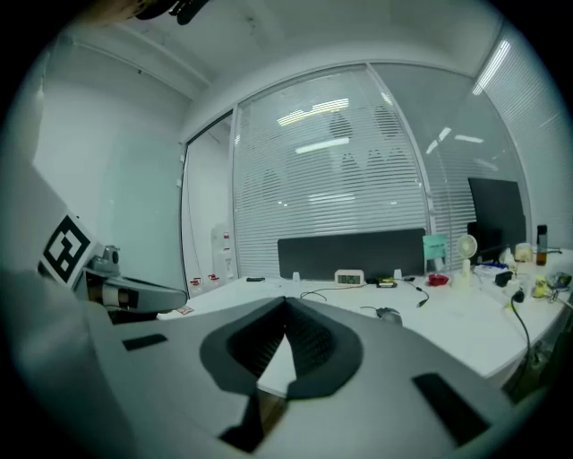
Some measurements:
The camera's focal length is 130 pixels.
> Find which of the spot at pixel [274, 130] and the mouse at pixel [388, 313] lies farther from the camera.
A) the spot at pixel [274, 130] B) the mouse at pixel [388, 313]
A
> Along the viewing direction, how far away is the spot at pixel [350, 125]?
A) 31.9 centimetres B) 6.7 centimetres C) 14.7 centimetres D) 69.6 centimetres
D
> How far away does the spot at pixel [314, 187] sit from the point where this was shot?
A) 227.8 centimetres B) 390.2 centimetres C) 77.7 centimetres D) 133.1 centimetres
C
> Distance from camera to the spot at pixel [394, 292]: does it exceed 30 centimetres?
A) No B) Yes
B
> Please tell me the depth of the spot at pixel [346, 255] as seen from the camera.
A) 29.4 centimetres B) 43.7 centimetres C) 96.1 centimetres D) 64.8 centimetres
D
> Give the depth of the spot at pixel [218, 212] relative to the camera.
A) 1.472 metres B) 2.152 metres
B
